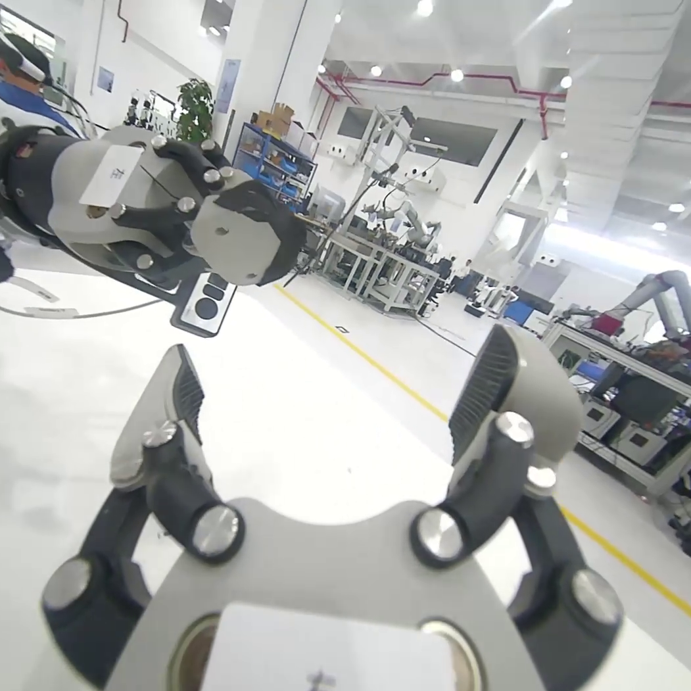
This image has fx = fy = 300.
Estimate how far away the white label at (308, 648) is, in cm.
4.5
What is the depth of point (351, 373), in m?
2.140
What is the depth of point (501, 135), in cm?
557.6
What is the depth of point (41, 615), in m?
0.172
